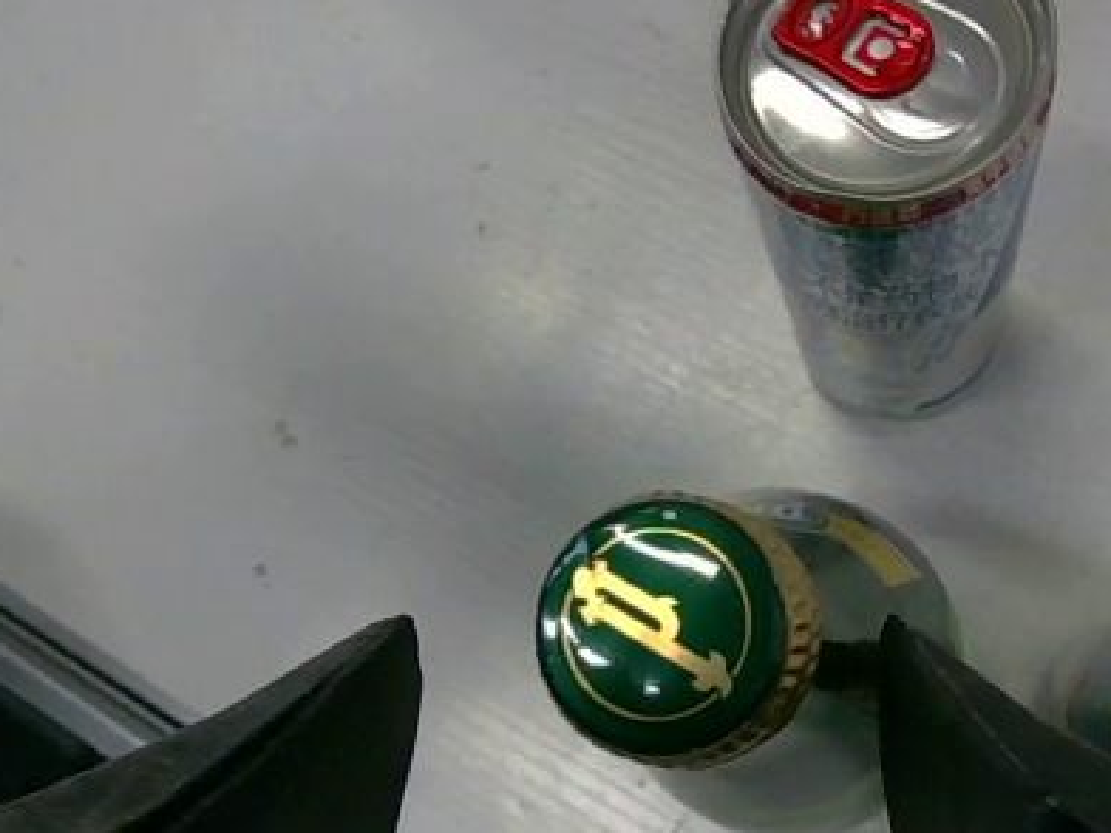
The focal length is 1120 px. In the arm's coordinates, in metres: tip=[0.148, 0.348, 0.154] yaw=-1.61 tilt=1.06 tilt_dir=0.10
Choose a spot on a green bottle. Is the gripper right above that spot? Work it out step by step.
Green bottle: at (707, 627)
Spot straight below the gripper: (643, 654)
Gap right in the image ≈ 0.018 m
Gap up in the image ≈ 0.001 m
Image right, in the arm's axes = (cos(yaw), sin(yaw)) = (cos(-1.61), sin(-1.61)) = (-0.039, -0.999)
Image up, in the arm's axes = (-sin(yaw), cos(yaw)) = (0.999, -0.039)
Move = gap right × image right + gap up × image up = 0.018 × (-0.039, -0.999) + 0.001 × (0.999, -0.039) = (0.000, -0.018) m
Target = tip + move = (0.148, 0.348) + (0.000, -0.018) = (0.148, 0.330) m
Distance to move = √(0.000² + (-0.018)²) = 0.018 m
Lined up (within 0.02 m)? 0.018 < 0.02, so yes
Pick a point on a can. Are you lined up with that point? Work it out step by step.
Can: at (891, 38)
Spot straight below the gripper: (643, 654)
Gap right in the image ≈ 0.034 m
Gap up in the image ≈ 0.092 m
Image right, in the arm's axes = (cos(yaw), sin(yaw)) = (cos(-1.61), sin(-1.61)) = (-0.039, -0.999)
Image up, in the arm's axes = (-sin(yaw), cos(yaw)) = (0.999, -0.039)
Move = gap right × image right + gap up × image up = 0.034 × (-0.039, -0.999) + 0.092 × (0.999, -0.039) = (0.091, -0.038) m
Target = tip + move = (0.148, 0.348) + (0.091, -0.038) = (0.239, 0.310) m
Distance to move = √(0.091² + (-0.038)²) = 0.099 m
Lined up (within 0.02 m)? 0.099 ≥ 0.02, so no
